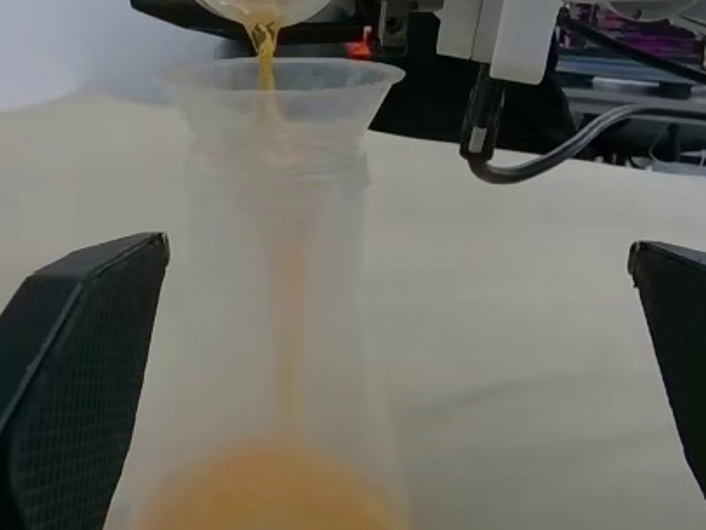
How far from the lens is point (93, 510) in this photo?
7.3 centimetres

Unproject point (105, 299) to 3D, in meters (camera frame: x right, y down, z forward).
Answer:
(-0.027, 0.004, 0.077)

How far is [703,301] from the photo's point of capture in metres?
0.08

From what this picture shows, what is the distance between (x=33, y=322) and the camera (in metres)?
0.07

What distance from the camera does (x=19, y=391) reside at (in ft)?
0.20

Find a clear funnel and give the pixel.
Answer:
(286, 98)

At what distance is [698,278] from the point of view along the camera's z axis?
3.37 inches

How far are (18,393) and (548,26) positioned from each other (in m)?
0.17

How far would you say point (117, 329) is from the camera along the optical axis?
80 mm

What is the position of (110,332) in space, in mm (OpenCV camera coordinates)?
(-27, 8, 78)

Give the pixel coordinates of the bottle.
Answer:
(279, 318)

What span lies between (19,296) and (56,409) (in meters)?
0.01

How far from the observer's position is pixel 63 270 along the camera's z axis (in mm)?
78

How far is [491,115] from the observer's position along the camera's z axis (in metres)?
0.21
